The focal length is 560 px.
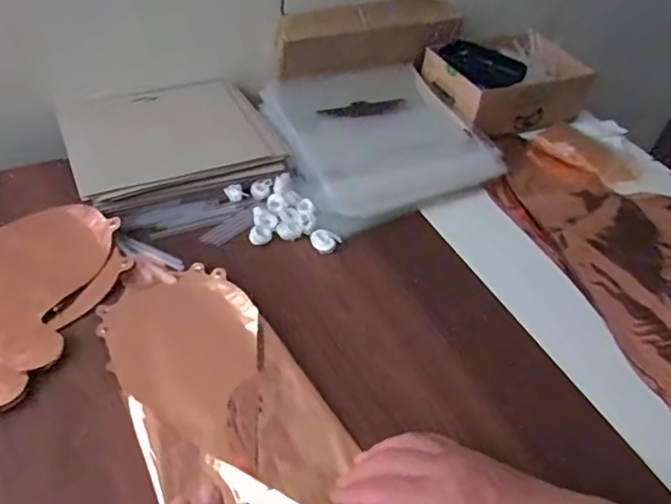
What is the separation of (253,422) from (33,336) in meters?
0.189

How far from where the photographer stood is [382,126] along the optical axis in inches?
26.12

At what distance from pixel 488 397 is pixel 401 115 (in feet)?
1.176

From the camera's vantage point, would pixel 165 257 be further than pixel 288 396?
Yes

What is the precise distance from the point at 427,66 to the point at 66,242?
480 mm

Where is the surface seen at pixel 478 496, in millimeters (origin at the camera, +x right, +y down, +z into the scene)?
(81, 139, 316)

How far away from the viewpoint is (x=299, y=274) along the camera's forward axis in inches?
20.47

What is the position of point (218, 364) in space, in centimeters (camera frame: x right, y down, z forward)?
(-9.1, 8.7, 42.9)

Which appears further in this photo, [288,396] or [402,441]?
[288,396]

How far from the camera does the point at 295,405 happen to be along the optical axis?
0.414m

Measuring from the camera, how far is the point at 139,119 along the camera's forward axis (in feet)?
1.992

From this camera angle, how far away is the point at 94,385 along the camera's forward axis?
1.359 ft

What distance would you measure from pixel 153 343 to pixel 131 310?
39 millimetres

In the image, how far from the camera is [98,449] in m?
0.380

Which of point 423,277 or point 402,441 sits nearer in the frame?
point 402,441

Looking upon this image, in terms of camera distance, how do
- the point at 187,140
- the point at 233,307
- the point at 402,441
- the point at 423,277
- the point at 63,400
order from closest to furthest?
the point at 402,441, the point at 63,400, the point at 233,307, the point at 423,277, the point at 187,140

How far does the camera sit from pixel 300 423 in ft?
1.328

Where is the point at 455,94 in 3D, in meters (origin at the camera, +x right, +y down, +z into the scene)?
(0.147, -0.193, 0.683)

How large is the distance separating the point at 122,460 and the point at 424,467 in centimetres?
20.3

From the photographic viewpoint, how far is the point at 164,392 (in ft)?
1.355

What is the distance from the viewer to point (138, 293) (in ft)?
1.555

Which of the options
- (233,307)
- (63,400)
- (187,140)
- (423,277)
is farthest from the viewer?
(187,140)

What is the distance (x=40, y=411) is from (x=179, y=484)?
11.9 cm
